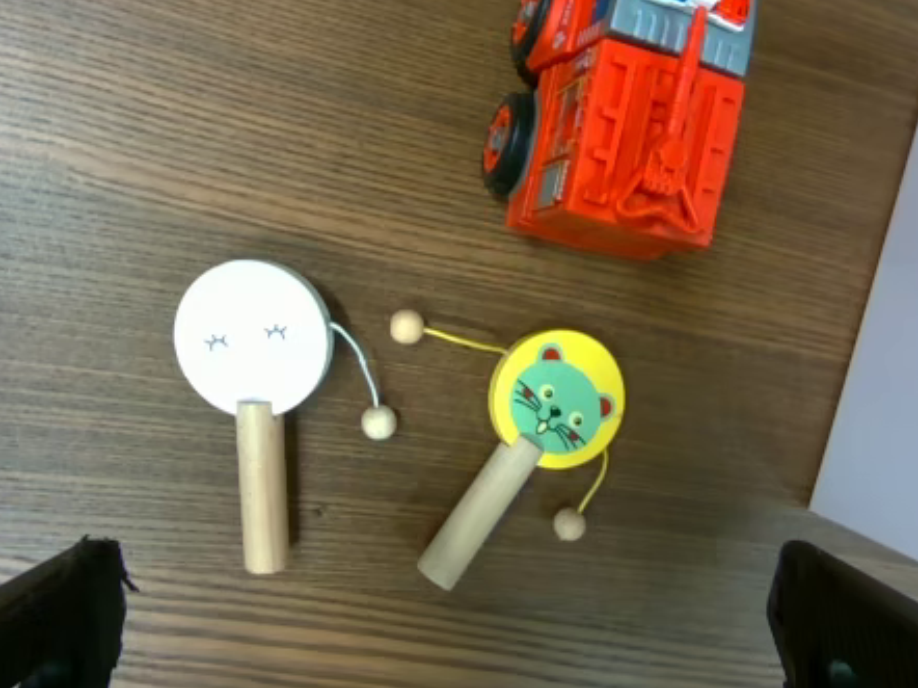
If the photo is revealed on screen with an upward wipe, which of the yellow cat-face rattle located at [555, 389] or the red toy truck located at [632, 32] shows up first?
the yellow cat-face rattle

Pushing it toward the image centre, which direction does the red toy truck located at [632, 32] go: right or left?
left

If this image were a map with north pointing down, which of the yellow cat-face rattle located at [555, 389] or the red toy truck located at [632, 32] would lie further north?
the yellow cat-face rattle

